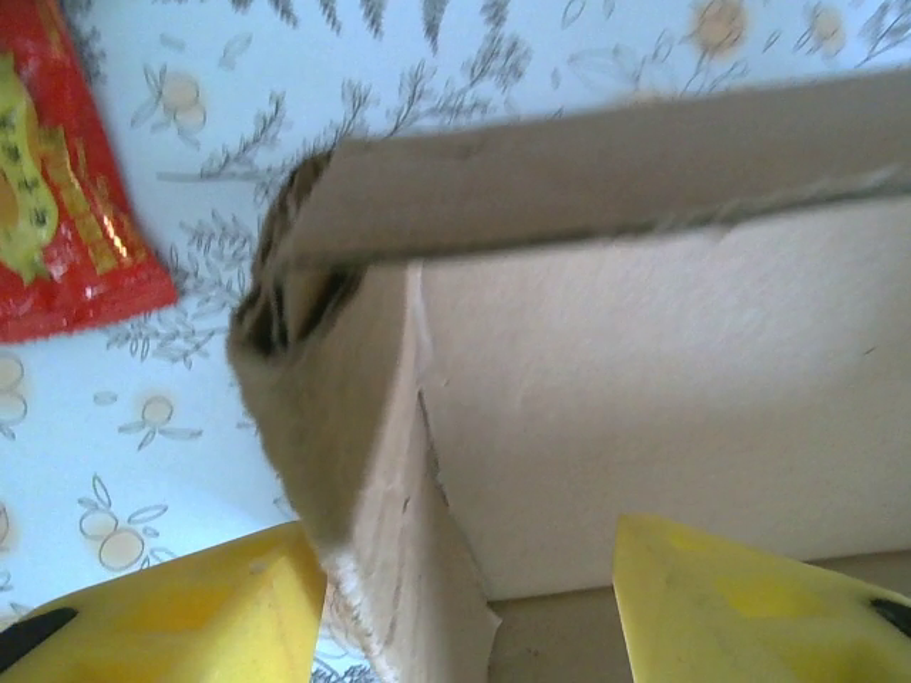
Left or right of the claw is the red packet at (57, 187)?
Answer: left
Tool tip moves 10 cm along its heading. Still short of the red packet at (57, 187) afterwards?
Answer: no
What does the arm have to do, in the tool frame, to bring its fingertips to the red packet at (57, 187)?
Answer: 10.9 cm to the left, 4.5 cm up, 7.9 cm forward
